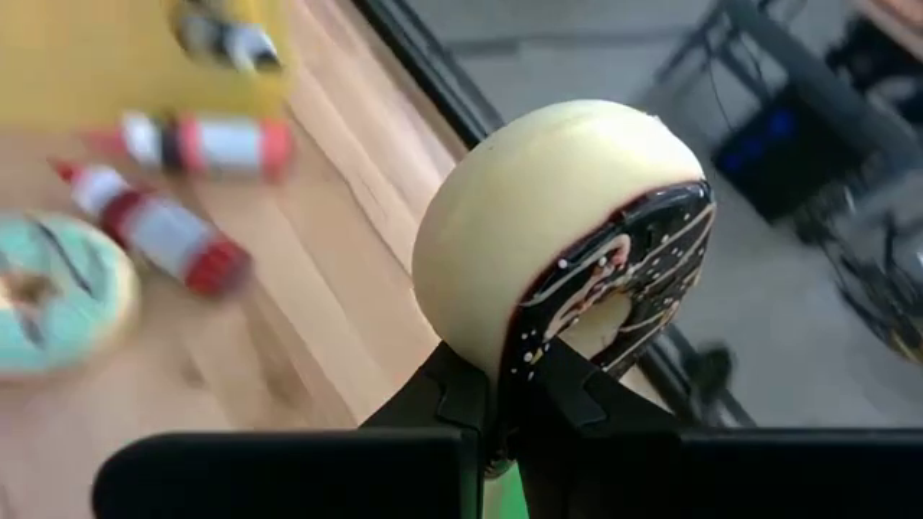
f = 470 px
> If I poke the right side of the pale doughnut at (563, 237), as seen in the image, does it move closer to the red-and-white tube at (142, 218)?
yes
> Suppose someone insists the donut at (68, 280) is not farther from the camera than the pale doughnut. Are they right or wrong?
wrong
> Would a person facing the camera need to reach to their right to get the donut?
yes
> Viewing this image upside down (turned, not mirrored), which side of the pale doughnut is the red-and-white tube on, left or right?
right
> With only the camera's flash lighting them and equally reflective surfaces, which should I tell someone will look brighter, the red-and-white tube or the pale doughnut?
the pale doughnut
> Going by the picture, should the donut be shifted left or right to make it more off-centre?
left
